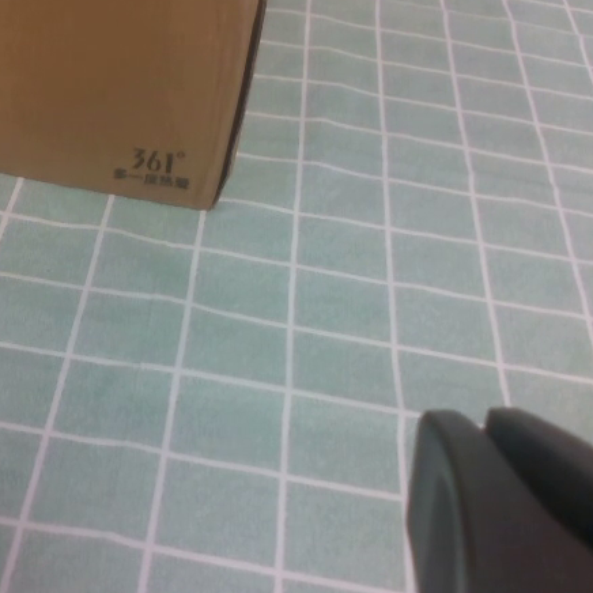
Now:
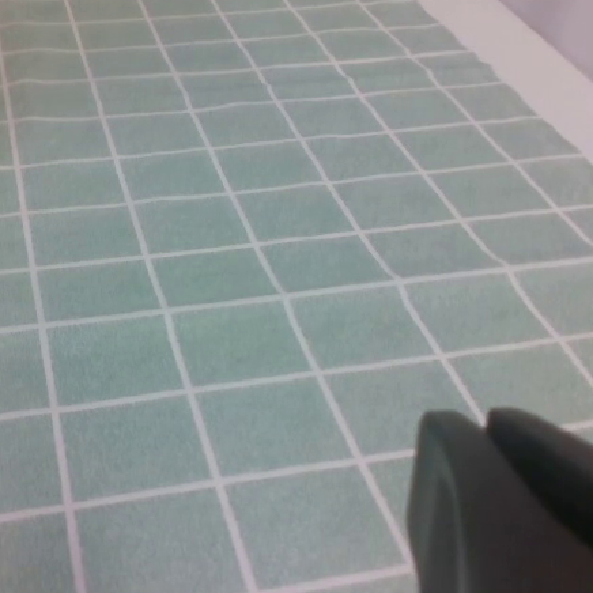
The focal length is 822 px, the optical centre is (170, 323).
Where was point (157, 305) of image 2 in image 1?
[394, 402]
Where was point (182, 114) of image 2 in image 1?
[463, 197]
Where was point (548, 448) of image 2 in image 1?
on the gripper
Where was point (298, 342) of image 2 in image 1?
hidden
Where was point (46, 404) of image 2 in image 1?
[277, 468]
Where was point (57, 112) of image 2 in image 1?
[345, 162]
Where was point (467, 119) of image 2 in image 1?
out of view
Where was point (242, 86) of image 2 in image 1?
[529, 180]
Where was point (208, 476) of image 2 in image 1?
[403, 589]
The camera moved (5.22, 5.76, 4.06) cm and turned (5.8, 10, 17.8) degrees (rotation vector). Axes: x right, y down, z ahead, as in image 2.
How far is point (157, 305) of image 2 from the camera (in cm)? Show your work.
Match in image 1: (394, 402)
Lens distortion: small
With the camera's turn undone = (394, 402) rotated by (-5.8, -10, -17.8) degrees = (275, 433)
Shift in y = 433 - 305 = 128 px
Pixels from centre = 433 - 323 = 110 px
Depth = (focal length * move down - pixels from centre * move ahead) / shift = (822 * 5.76 - 110 * 4.06) / 128 = (4734.72 - 446.6) / 128 = 4288.12 / 128 = 33.5 cm
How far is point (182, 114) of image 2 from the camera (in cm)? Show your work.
Match in image 1: (463, 197)
Lens distortion: small
With the camera's turn undone = (463, 197) rotated by (-5.8, -10, -17.8) degrees = (272, 226)
Shift in y = 226 - 114 = 112 px
Pixels from centre = 226 - 323 = -97 px
Depth = (focal length * move down - pixels from centre * move ahead) / shift = (822 * 5.76 - (-97) * 4.06) / 112 = (4734.72 - (-393.82)) / 112 = 5128.54 / 112 = 45.8 cm
